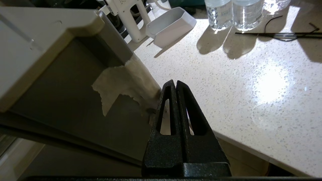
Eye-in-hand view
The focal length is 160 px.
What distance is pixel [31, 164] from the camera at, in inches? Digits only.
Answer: 21.8
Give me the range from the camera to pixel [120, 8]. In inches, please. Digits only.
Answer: 19.8
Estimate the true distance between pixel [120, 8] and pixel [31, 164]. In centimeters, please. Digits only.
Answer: 60.9
